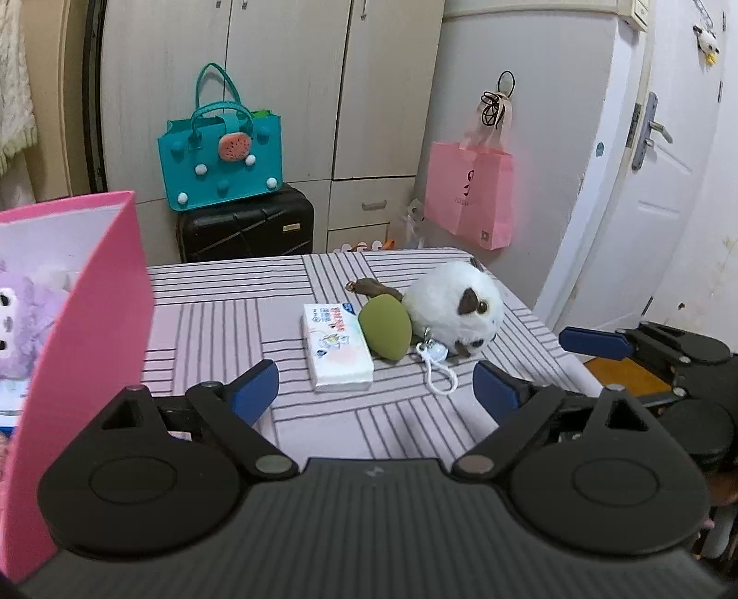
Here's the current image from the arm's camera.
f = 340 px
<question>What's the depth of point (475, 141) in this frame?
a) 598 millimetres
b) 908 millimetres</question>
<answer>b) 908 millimetres</answer>
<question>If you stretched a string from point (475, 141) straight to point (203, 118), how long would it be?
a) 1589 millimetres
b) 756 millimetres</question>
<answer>b) 756 millimetres</answer>
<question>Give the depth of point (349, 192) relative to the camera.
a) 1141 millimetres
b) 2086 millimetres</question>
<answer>a) 1141 millimetres</answer>
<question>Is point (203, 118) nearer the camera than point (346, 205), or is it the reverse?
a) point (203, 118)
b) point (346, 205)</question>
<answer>a) point (203, 118)</answer>
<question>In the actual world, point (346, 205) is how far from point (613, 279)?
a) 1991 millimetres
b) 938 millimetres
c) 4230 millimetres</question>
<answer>b) 938 millimetres</answer>
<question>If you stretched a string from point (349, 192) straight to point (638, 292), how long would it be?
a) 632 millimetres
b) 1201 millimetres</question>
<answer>b) 1201 millimetres</answer>
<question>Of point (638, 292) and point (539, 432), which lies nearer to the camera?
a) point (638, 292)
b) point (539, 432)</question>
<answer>b) point (539, 432)</answer>
